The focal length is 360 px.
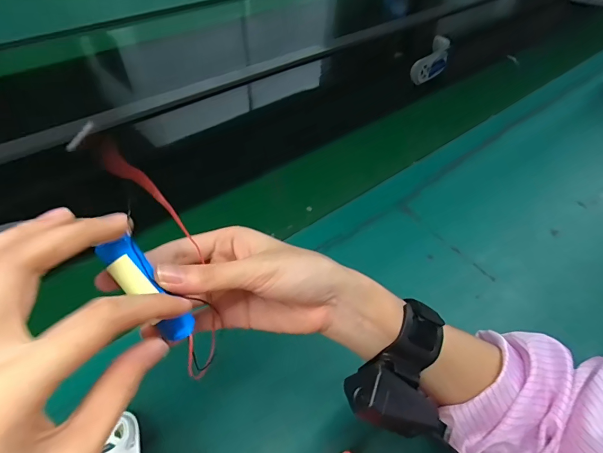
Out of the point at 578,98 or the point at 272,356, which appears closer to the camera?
the point at 272,356

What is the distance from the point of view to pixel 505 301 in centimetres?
46.9

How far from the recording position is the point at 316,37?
6.097 ft

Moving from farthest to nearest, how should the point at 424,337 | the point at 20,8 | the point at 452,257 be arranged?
the point at 20,8 > the point at 452,257 > the point at 424,337

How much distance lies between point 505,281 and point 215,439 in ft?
1.295

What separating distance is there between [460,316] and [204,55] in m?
1.607

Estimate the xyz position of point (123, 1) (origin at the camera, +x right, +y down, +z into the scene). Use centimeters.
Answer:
(-67.7, -85.7, 138.0)

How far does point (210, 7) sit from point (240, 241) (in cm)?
160.0

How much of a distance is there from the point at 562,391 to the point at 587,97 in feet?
2.287

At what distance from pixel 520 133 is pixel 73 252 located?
920mm

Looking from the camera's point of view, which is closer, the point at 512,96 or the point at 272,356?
the point at 272,356

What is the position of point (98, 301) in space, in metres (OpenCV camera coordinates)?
(-0.087, 0.032, 0.155)

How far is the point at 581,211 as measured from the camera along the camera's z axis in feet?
1.966

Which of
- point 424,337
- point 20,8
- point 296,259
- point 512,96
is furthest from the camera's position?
point 20,8

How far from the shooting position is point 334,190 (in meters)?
0.641

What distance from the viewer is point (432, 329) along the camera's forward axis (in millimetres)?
268

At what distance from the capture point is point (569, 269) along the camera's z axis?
499 mm

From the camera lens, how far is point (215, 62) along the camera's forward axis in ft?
5.557

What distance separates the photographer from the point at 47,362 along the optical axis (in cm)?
13.3

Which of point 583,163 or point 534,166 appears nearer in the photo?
point 583,163

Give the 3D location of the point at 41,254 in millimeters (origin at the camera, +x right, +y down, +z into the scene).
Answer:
(-109, 12, 151)

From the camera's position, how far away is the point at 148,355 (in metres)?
0.182

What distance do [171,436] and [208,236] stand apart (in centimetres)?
20.9
